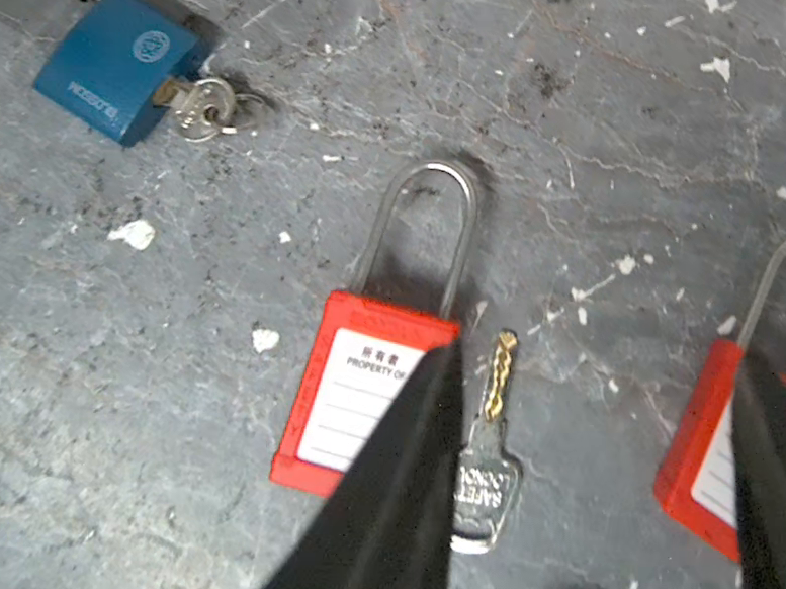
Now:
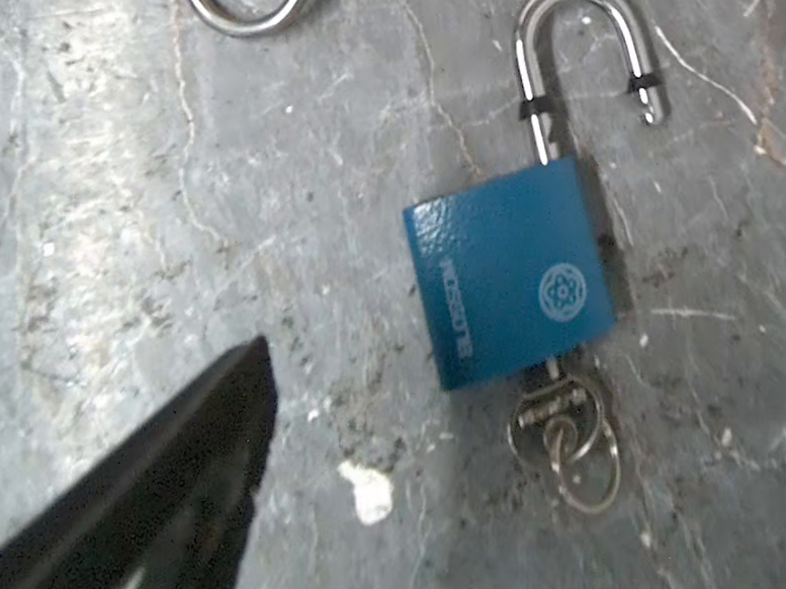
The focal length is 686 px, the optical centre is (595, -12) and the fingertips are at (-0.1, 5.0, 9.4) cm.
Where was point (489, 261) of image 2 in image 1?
[95, 63]
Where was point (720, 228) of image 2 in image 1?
out of view
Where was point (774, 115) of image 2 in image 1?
out of view
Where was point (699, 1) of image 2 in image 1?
out of view
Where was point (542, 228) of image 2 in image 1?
[121, 27]
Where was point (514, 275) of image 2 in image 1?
[115, 57]
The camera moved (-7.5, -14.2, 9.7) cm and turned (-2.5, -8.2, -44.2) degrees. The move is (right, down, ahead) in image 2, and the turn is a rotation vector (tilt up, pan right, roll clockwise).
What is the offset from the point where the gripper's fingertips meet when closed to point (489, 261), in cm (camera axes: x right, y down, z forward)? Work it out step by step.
In image 1: (95, 63)
Lens distortion: small
Without the rotation = (95, 63) rotated by (2.5, 8.2, 44.2) degrees = (312, -276)
Disparity in y = -276 - 261 = -537 px
Pixels from centre = -276 - (-12) = -264 px
Depth = (focal length · move down - pixels from centre · move ahead) / disparity = (686 · (-14.2) - (-264) · 9.7) / (-537) = (-9741.2 - (-2560.8)) / (-537) = -7180.4 / (-537) = 13.4 cm
Right of the camera ≈ -2.1 cm
Down from the camera ≈ 5.0 cm
From the fingertips = (right, down, depth) - fingertips = (-2.1, 5.0, 13.4) - (-0.1, 5.0, 9.4) = (-2.0, 0.0, 4.0) cm
Would closing now pinch that exact spot? no
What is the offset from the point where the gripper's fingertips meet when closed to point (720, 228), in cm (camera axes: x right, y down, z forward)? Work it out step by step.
In image 1: out of view, so can't triangulate
Depth by eye ≈ 16.2 cm
Right of the camera ≈ 3.0 cm
Down from the camera ≈ 5.3 cm
From the fingertips = (right, down, depth) - fingertips = (3.0, 5.3, 16.2) - (-0.1, 5.0, 9.4) = (3.1, 0.3, 6.8) cm
Would closing now pinch that exact spot? no
